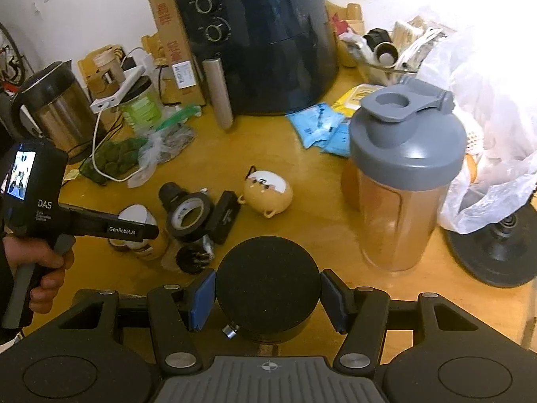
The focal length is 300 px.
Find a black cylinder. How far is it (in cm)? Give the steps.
Location: (268, 286)
Edge pixels: (240, 335), (292, 241)
Size in the image = sqrt((292 - 240)**2 + (335 - 241)**2) = 107 px
Real size ~ 4.9 cm
Depth = focal length * real size / size in the image = 300 * 4.9 / 107 = 13.7 cm
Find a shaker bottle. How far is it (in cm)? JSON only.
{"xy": [403, 183], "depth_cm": 18.0}
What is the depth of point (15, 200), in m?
0.18
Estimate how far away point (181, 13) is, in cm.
44.9
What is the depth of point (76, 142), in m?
0.66
